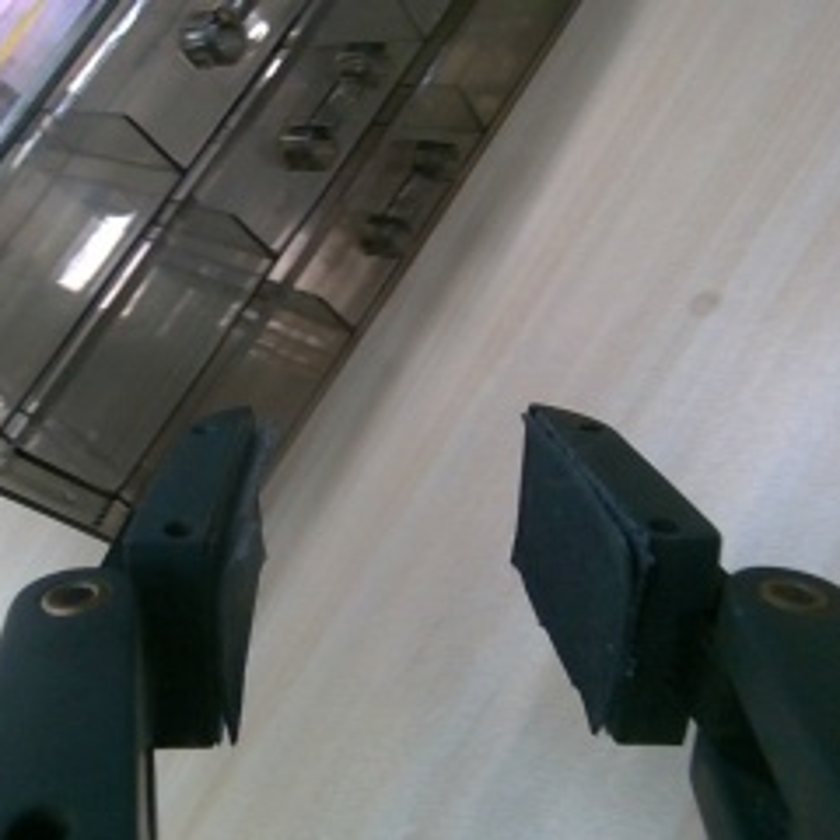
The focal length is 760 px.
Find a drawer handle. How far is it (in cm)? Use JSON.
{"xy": [201, 50], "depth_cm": 15.8}
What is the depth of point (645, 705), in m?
0.076
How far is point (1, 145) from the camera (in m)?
0.146
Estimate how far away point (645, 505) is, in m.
0.076
